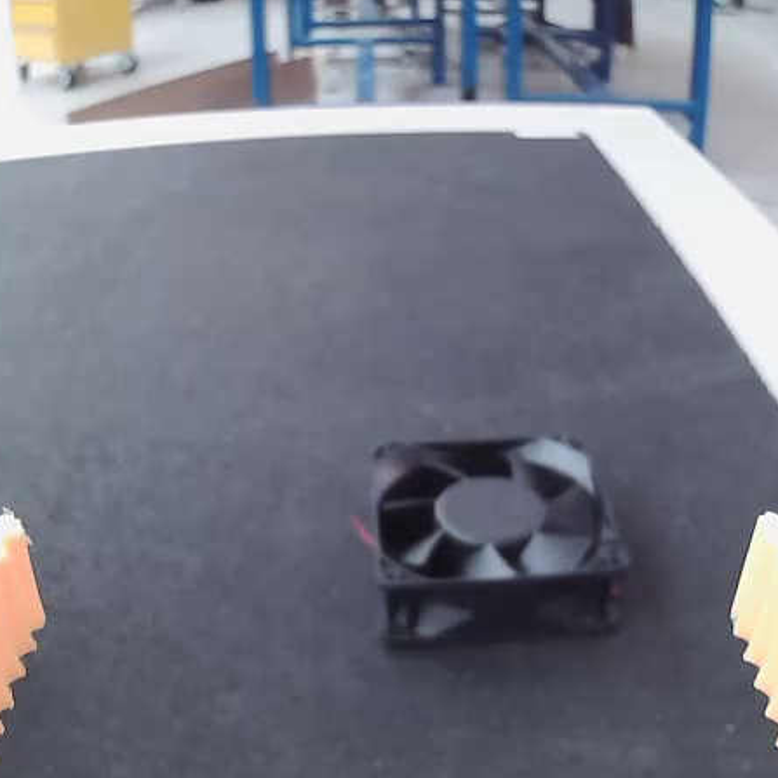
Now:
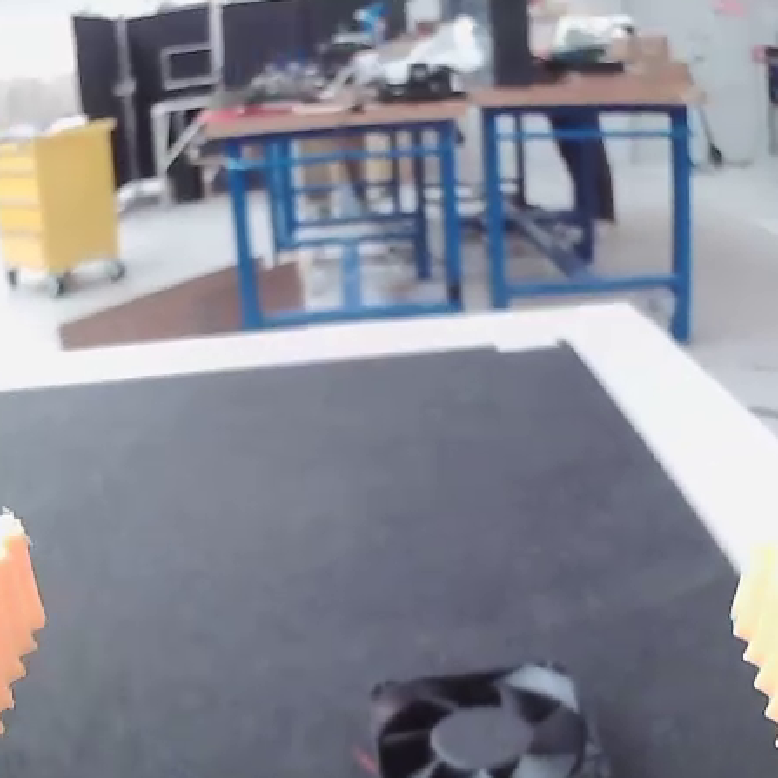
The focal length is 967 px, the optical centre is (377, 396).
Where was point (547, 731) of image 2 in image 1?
[560, 509]
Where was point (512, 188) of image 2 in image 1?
[532, 6]
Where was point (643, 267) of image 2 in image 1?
[660, 91]
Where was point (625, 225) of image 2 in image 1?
[644, 51]
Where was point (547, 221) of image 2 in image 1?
[566, 38]
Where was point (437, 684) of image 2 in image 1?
[444, 451]
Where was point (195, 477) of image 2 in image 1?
[198, 239]
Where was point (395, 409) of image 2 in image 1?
[409, 183]
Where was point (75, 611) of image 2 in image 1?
[63, 370]
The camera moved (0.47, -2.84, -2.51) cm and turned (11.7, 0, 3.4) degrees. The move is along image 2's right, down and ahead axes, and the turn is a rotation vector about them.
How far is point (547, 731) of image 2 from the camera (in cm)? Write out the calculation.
Same point in image 1: (560, 509)
Lens distortion: too large to triangulate
Depth by eye ≈ 38.6 cm
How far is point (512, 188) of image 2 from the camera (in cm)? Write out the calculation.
Same point in image 1: (532, 6)
Lens distortion: too large to triangulate
Depth by eye ≈ 549.5 cm
